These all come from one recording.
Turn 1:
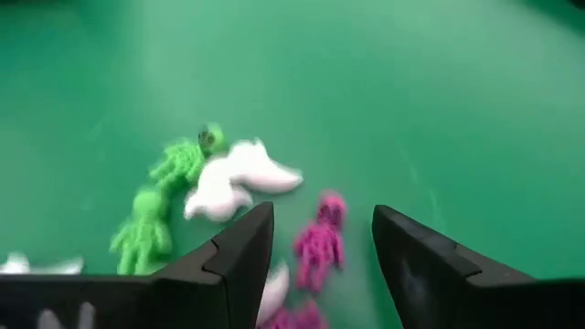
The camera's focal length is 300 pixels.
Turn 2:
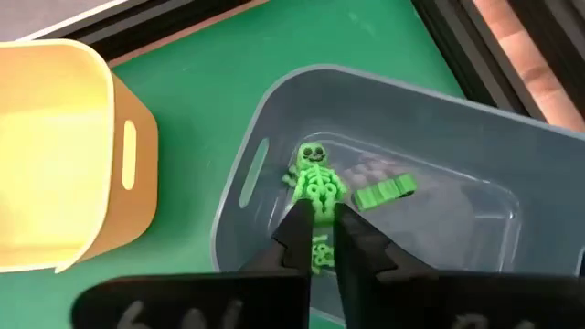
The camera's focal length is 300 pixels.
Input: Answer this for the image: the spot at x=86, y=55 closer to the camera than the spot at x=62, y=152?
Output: Yes
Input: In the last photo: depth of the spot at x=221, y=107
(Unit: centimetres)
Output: 19.8
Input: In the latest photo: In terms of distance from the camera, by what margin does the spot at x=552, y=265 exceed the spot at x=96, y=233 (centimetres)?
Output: 2.2
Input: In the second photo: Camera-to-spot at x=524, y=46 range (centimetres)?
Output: 19.0
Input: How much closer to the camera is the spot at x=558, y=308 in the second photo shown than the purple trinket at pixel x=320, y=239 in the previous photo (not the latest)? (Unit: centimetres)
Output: 8.3
